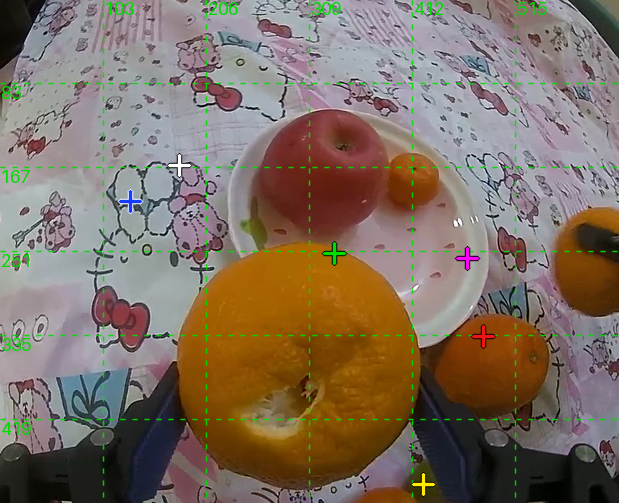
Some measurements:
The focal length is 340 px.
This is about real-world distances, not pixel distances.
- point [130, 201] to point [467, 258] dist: 25.7cm
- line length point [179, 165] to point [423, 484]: 27.7cm
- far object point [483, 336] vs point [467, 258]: Point [467, 258]
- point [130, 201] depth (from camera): 21.5cm
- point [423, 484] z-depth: 16.5cm
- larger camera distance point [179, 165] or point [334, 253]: Point [179, 165]
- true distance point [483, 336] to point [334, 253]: 14.1cm
